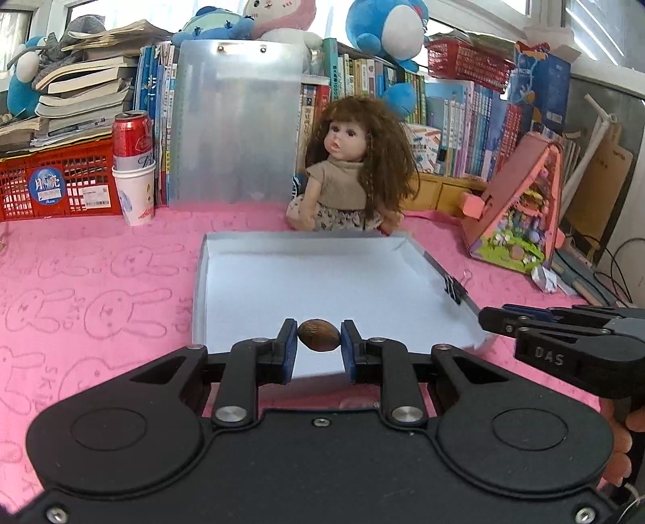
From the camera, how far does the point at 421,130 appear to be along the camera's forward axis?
0.55 m

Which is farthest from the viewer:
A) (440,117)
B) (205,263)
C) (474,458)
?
(440,117)

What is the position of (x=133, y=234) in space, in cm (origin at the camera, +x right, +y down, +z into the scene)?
(-29.6, -3.1, 40.8)

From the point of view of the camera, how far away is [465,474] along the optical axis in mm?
39

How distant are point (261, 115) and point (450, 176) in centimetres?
42.3

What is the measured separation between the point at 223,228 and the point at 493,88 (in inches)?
26.75

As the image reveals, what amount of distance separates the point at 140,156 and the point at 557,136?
36.23 inches

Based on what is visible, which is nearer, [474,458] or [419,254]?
[474,458]

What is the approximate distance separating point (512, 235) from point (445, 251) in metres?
0.13

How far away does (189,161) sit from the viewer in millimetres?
476

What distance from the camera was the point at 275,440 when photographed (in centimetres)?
5.2

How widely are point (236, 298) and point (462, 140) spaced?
0.58 meters

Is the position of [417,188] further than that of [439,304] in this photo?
Yes

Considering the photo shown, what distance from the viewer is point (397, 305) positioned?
0.35 metres

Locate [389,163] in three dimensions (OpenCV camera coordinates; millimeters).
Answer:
(102, -137, 431)

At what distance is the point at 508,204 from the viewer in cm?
42.5

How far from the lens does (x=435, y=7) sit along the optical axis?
54.2 centimetres

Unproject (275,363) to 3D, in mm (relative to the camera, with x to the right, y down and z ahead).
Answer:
(-16, 36, 95)

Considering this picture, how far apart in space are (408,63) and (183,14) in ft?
1.94

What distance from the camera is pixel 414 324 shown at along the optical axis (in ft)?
1.07

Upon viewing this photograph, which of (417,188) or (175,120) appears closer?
(175,120)

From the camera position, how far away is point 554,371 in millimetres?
114

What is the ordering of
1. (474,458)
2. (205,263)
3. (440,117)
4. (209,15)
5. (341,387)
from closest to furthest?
(474,458) < (341,387) < (205,263) < (209,15) < (440,117)
